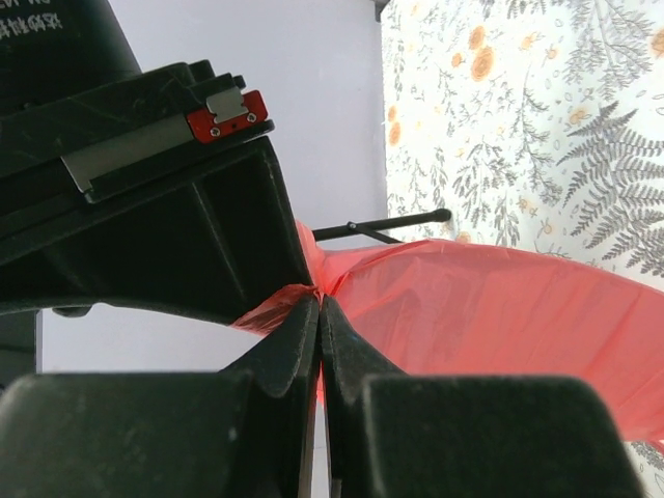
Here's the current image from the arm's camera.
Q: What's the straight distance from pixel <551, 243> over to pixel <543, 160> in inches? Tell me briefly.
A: Best guess: 3.4 inches.
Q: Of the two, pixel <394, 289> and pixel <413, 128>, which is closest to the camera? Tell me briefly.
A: It looks like pixel <394, 289> is nearer.
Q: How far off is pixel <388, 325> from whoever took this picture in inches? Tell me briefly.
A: The camera is 6.9 inches from pixel <388, 325>.
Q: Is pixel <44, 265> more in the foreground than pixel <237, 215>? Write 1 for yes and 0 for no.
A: 1
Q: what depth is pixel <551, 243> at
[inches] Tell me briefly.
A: Pixel <551, 243> sits about 15.7 inches away.
